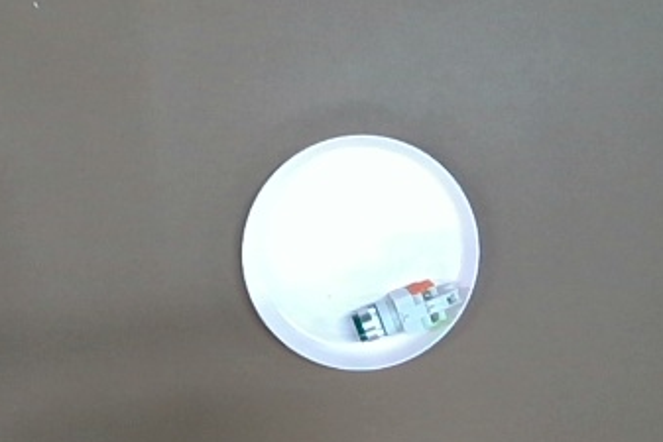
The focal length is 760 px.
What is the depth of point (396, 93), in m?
0.60
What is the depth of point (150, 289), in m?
0.62
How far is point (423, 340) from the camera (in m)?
0.60
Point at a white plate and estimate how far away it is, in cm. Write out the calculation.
Location: (359, 219)
Edge pixels: (277, 335), (444, 169)
Apparent span = √((444 − 277)² + (335 − 169)²) = 235 px
Real span ≈ 18.5 cm
Depth = focal length × real span / apparent span = 760 × 18.5 / 235 = 59.8 cm
